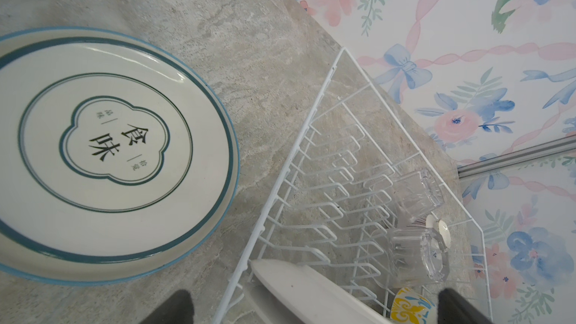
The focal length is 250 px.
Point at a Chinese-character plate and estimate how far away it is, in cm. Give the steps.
Pixel: (99, 149)
Edges: (99, 30), (99, 282)
Size in the image = 282 − 30 = 252 px
Physical size ≈ 20.1 cm
Distance from the camera = focal length × physical size / size in the image = 250 × 20.1 / 252 = 19.9 cm
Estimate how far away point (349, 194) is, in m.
0.44
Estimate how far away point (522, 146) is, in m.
0.81
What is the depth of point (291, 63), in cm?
43.1
